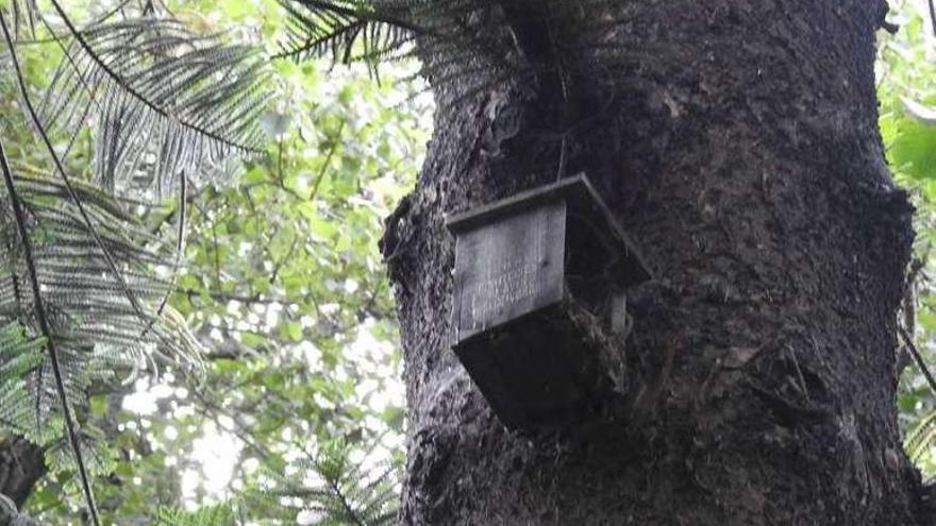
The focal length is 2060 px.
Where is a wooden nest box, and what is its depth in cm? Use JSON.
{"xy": [542, 301], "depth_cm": 274.8}
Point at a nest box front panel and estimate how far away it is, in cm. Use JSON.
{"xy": [508, 268], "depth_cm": 284.8}
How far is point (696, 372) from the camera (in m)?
2.838
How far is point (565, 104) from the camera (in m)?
3.080
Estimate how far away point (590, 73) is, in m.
3.100
